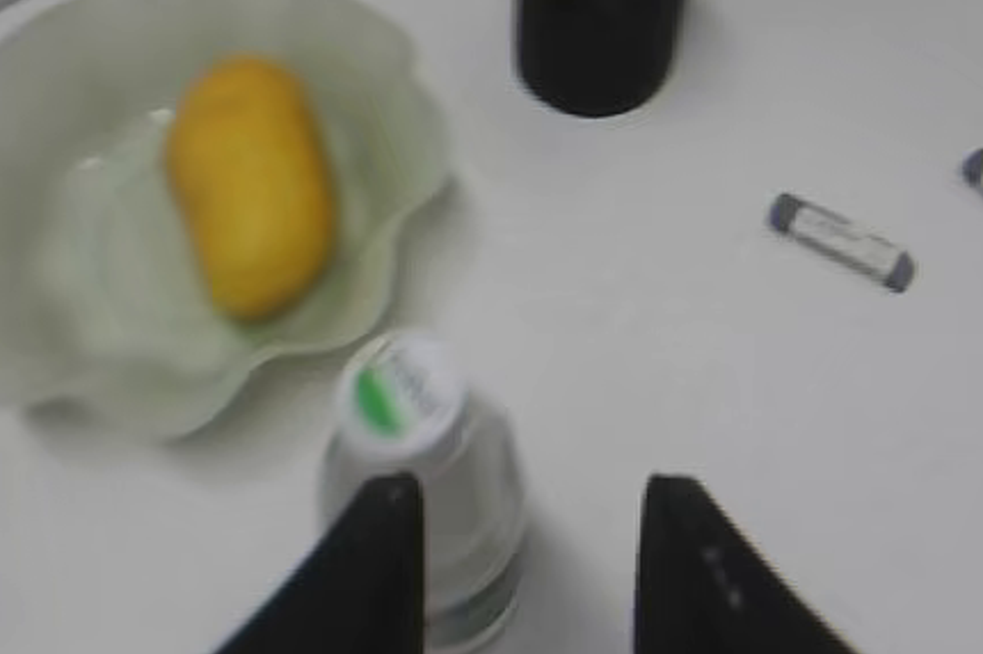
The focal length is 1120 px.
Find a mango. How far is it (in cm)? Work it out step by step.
Pixel: (248, 172)
Edges: (182, 209), (324, 159)
Apparent size = sqrt((324 - 182)^2 + (209 - 159)^2) = 151 px
Physical size: about 5.9 cm
Depth = focal length * physical size / apparent size = 1120 * 5.9 / 151 = 43.8 cm
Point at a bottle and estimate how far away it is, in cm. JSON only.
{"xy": [410, 417], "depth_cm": 26.1}
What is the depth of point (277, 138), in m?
0.45
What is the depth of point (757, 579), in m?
0.09
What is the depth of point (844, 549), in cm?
41.1
